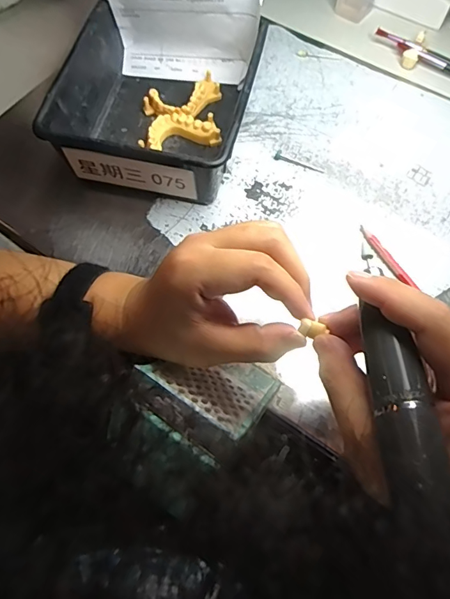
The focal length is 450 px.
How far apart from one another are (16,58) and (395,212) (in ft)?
1.497

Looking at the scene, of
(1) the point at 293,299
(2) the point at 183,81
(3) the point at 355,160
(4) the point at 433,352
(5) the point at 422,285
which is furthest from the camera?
(2) the point at 183,81

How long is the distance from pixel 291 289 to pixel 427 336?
0.079 meters

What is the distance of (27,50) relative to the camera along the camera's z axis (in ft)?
1.709

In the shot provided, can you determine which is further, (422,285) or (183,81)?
(183,81)

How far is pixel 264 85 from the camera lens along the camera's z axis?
0.465 meters

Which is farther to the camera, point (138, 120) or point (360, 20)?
point (360, 20)

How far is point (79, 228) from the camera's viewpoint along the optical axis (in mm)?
397

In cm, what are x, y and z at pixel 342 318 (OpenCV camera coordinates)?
(6.5, 1.1, 24.8)

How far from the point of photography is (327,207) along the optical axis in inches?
15.70

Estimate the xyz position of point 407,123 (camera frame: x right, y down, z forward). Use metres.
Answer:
(0.180, -0.174, 0.440)

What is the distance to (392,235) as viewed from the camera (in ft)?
1.250

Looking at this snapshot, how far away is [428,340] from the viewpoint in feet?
0.643

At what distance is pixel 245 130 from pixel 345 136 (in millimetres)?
97

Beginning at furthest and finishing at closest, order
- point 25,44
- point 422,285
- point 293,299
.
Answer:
point 25,44 > point 422,285 > point 293,299

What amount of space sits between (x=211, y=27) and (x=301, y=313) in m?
0.326

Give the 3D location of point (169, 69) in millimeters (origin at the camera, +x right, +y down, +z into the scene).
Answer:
(-58, -242, 467)

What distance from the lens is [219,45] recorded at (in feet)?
1.465

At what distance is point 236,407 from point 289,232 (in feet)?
0.547

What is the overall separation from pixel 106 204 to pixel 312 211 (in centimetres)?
18.7

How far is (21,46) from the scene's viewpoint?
513 millimetres

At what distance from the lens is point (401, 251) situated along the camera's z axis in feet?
1.226

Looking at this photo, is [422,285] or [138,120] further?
[138,120]
